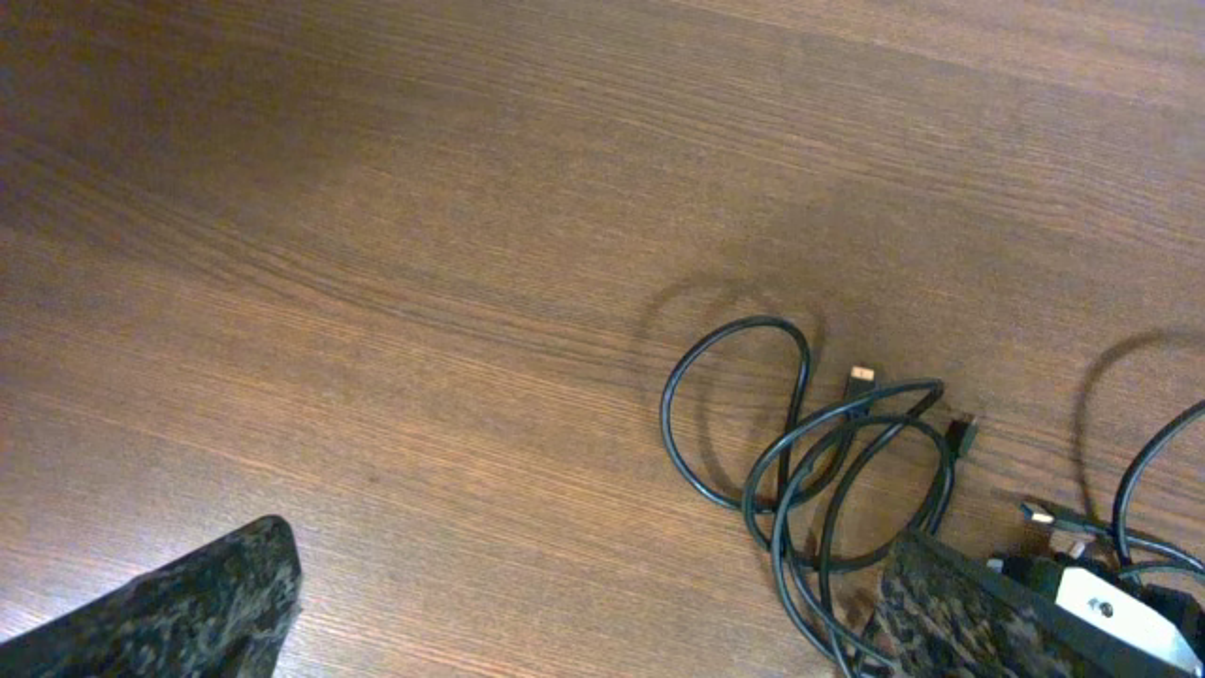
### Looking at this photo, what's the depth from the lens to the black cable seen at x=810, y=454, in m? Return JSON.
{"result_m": 0.329}

